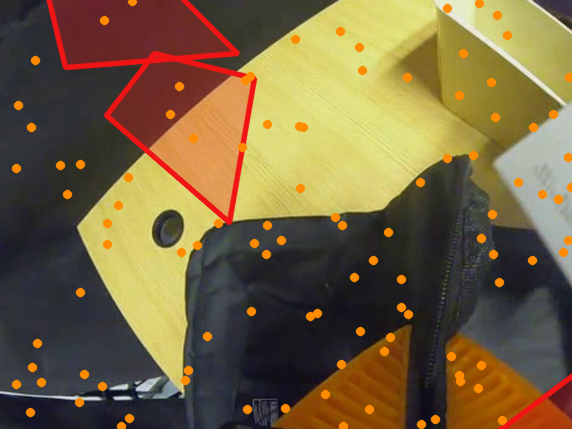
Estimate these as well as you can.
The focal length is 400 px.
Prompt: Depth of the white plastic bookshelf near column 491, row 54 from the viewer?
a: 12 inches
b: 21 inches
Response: a: 12 inches

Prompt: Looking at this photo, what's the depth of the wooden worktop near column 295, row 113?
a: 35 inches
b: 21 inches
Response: b: 21 inches

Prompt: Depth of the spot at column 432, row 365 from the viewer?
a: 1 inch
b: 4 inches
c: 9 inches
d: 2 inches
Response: b: 4 inches

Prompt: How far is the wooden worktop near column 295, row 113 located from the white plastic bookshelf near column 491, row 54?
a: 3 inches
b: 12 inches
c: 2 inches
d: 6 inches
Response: b: 12 inches

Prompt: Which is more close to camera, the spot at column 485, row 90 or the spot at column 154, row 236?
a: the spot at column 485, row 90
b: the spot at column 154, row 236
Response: a: the spot at column 485, row 90

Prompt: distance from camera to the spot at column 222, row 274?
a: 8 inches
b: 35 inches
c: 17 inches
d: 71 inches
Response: c: 17 inches

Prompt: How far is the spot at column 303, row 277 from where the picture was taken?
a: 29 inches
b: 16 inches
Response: b: 16 inches

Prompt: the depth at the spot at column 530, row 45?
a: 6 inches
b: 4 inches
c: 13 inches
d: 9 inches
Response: c: 13 inches

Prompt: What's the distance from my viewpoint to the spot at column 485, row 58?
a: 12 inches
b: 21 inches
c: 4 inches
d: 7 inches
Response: a: 12 inches

